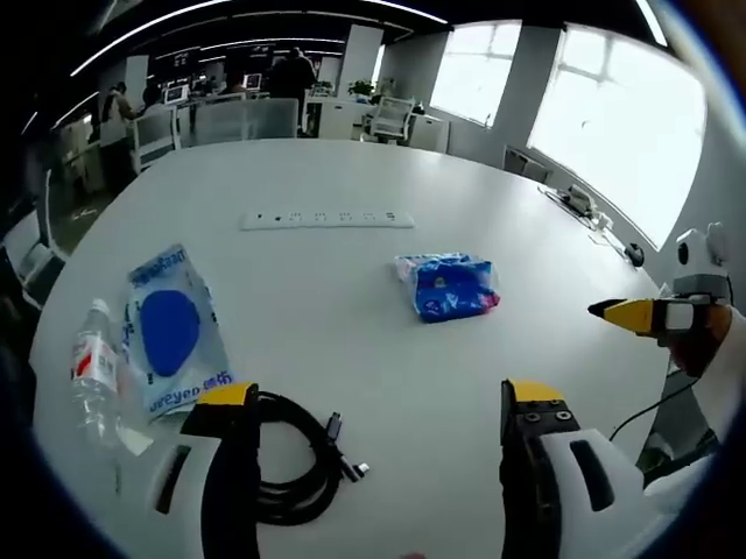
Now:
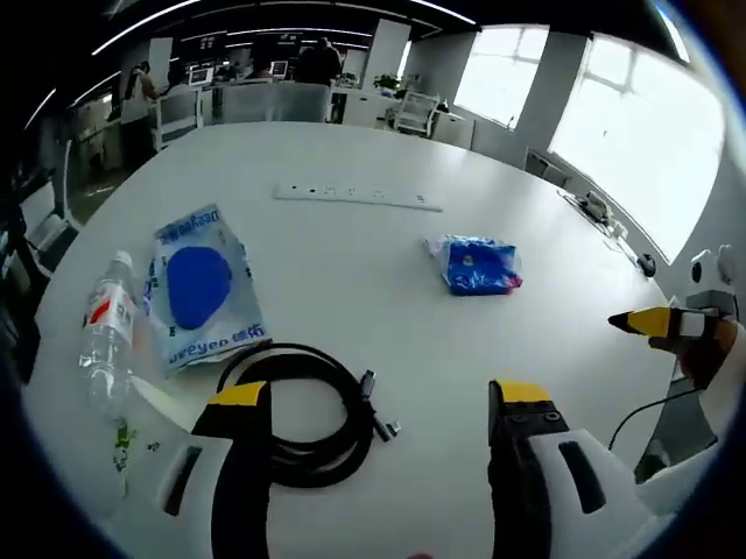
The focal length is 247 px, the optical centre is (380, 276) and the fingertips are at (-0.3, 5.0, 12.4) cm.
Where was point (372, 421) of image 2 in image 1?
[340, 463]
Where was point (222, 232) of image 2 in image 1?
[188, 273]
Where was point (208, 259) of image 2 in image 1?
[176, 302]
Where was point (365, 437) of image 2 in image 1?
[333, 479]
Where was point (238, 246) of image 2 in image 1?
[203, 288]
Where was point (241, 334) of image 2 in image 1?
[211, 382]
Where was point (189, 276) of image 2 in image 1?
[161, 322]
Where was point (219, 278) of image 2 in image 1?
[188, 323]
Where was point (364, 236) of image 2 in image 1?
[330, 266]
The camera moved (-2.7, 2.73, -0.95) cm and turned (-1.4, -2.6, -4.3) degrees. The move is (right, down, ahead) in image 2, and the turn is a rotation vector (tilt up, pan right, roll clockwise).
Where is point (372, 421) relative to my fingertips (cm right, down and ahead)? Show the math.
In image 1: (340, 463)
Lens distortion: too large to triangulate
Depth by eye ≈ 15.1 cm
Right of the camera ≈ -0.5 cm
Down from the camera ≈ 10.1 cm
From the fingertips = (right, down, depth) - fingertips = (-0.5, 10.1, 15.1) - (-0.3, 5.0, 12.4) = (-0.2, 5.1, 2.7) cm
Between the fingers? no
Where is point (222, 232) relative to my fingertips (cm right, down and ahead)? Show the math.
In image 1: (188, 273)
Lens distortion: too large to triangulate
Depth by eye ≈ 24.7 cm
Right of the camera ≈ -18.8 cm
Down from the camera ≈ -5.3 cm
From the fingertips = (right, down, depth) - fingertips = (-18.8, -5.3, 24.7) - (-0.3, 5.0, 12.4) = (-18.5, -10.3, 12.3) cm
Between the fingers? no
